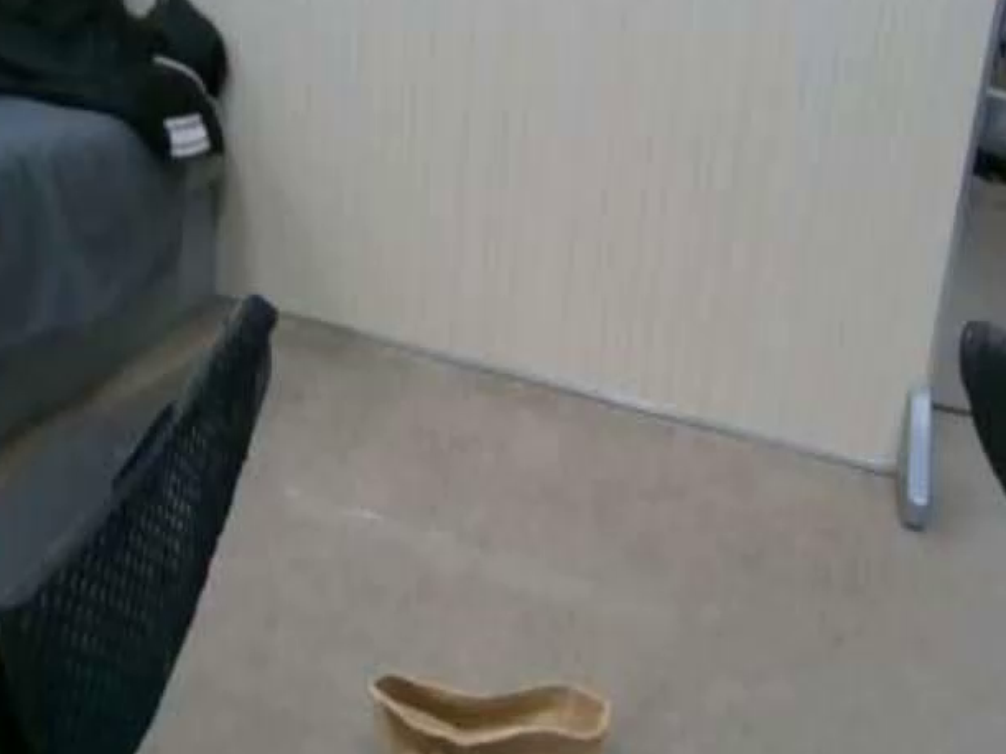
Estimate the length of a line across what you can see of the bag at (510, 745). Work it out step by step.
Physical span ~ 18.4 cm
Edges: (384, 737), (602, 752)
Span in pixels = sqrt((602 - 384)**2 + (752 - 737)**2) = 219 px
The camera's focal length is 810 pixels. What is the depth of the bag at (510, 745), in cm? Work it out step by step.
Distance from the camera = focal length * physical span / span in pixels = 810 * 18.4 / 219 = 68.1 cm
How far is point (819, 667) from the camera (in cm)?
87.3
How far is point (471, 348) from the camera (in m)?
1.384
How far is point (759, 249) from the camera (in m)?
1.243
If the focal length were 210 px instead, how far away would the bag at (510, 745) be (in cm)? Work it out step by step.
Distance from the camera = focal length * physical span / span in pixels = 210 * 18.4 / 219 = 17.6 cm
